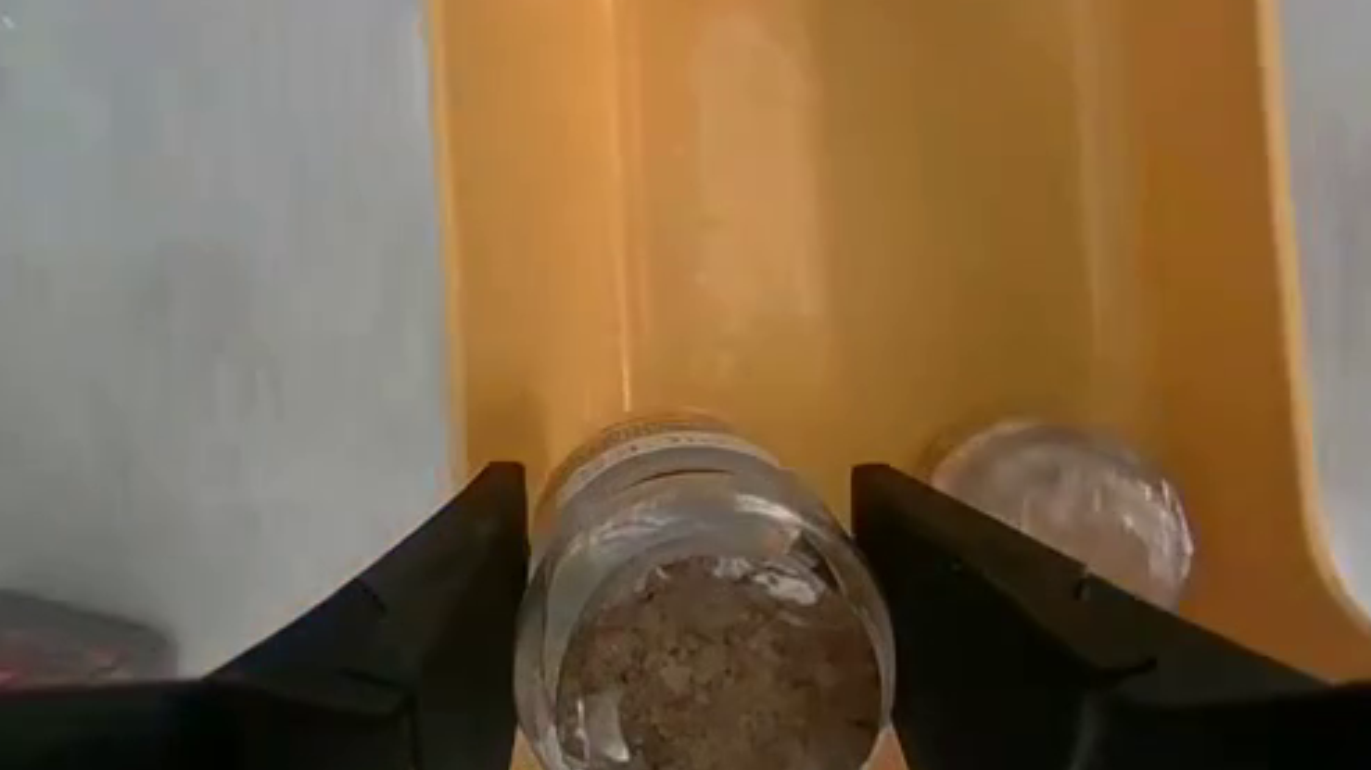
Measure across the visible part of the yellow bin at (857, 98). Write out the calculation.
Physical span ~ 14.0 cm
Edges: (449, 261), (1291, 261)
Apparent span = 1291 - 449 = 842 px
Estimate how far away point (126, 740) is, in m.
0.035
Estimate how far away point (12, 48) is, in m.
0.260
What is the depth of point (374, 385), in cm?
23.5
